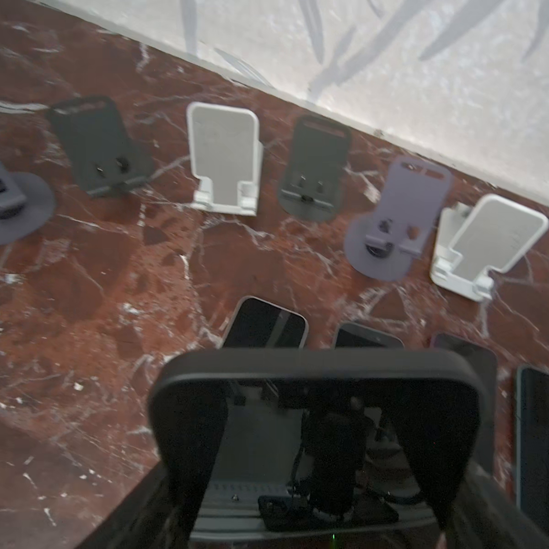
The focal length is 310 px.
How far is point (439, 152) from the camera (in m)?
0.483
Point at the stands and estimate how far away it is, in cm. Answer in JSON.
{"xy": [223, 157], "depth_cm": 31.6}
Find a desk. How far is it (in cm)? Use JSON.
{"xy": [25, 380], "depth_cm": 25.9}
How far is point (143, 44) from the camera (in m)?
0.462
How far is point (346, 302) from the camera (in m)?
0.334
